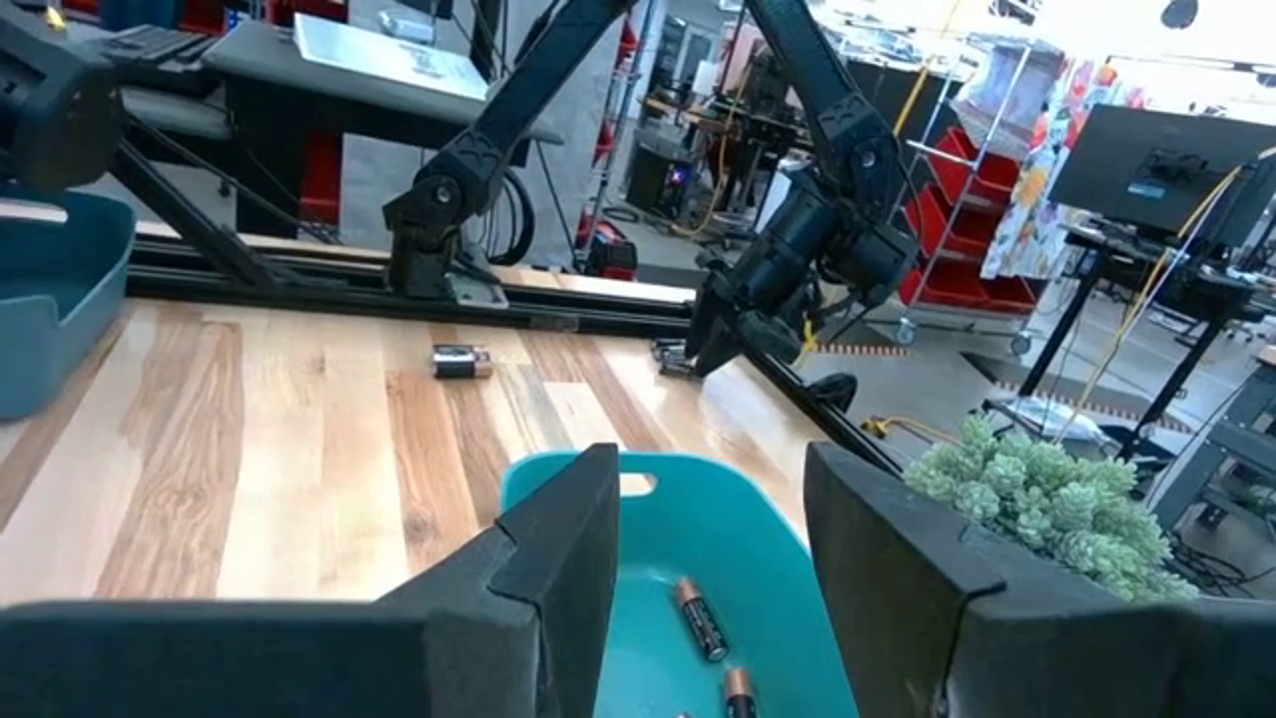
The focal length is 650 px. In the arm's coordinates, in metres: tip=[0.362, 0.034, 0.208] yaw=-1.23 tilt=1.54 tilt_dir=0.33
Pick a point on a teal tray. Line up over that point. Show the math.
Teal tray: pixel (706, 531)
Spot straight below the gripper: below the picture
Error right in the picture ≈ 0.065 m
Error up in the picture ≈ 0.218 m
Picture right, in the arm's axes = (cos(yaw), sin(yaw)) = (cos(-1.23), sin(-1.23)) = (0.334, -0.942)
Picture up, in the arm's axes = (-sin(yaw), cos(yaw)) = (0.942, 0.334)
Move = error right · picture right + error up · picture up = 0.065 · (0.334, -0.942) + 0.218 · (0.942, 0.334) = (0.227, 0.012) m
New position = tip + move = (0.362, 0.034) + (0.227, 0.012) = (0.589, 0.046) m
Distance to move = √(0.227² + 0.012²) = 0.227 m
Lined up to begin with (within 0.02 m)? 0.227 ≥ 0.02, so no
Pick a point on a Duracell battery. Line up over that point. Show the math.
Duracell battery: pixel (706, 635)
Spot straight below the gripper: below the picture
Error right in the picture ≈ 0.069 m
Error up in the picture ≈ 0.171 m
Picture right, in the arm's axes = (cos(yaw), sin(yaw)) = (cos(-1.23), sin(-1.23)) = (0.334, -0.942)
Picture up, in the arm's axes = (-sin(yaw), cos(yaw)) = (0.942, 0.334)
Move = error right · picture right + error up · picture up = 0.069 · (0.334, -0.942) + 0.171 · (0.942, 0.334) = (0.184, -0.008) m
New position = tip + move = (0.362, 0.034) + (0.184, -0.008) = (0.546, 0.026) m
Distance to move = √(0.184² + (-0.008)²) = 0.184 m
Lined up to begin with (within 0.02 m)? 0.184 ≥ 0.02, so no
